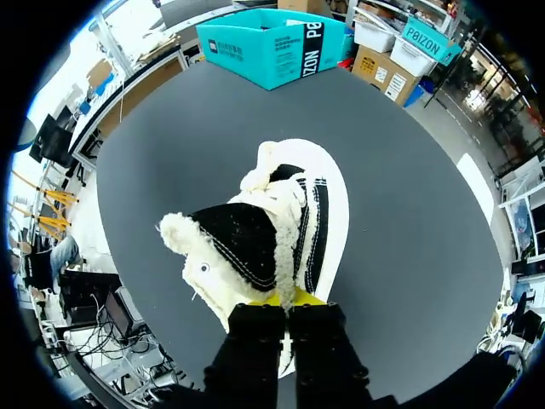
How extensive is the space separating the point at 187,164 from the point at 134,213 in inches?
5.42

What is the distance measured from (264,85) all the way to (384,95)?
0.290 meters

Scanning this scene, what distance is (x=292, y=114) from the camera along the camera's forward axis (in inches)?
11.22

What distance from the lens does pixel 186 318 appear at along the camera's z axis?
20.2cm

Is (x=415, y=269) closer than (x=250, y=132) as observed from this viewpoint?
Yes

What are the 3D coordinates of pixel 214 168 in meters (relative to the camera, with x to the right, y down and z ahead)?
(-0.109, -0.076, 0.258)

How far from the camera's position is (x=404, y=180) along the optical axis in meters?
0.254

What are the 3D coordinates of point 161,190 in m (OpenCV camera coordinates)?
(-0.209, -0.045, 0.251)

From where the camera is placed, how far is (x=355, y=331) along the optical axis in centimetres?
19.8

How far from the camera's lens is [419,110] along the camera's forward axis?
131.0 cm

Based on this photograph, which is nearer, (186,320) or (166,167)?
(186,320)

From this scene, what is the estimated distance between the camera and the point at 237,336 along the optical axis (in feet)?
0.199

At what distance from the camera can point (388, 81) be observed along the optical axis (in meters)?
0.890

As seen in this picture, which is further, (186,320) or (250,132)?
(250,132)

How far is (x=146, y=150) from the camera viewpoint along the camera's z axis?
0.905ft

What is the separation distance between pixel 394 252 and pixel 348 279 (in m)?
0.083

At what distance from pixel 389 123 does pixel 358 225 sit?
240 mm

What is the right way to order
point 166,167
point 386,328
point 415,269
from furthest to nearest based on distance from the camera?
point 166,167 > point 415,269 > point 386,328

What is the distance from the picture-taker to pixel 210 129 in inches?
10.99

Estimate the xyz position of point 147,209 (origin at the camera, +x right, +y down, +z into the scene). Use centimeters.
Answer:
(-23.5, -1.3, 24.3)

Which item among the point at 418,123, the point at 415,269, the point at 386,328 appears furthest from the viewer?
the point at 418,123

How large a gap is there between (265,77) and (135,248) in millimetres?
397

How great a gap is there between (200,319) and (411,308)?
318 mm
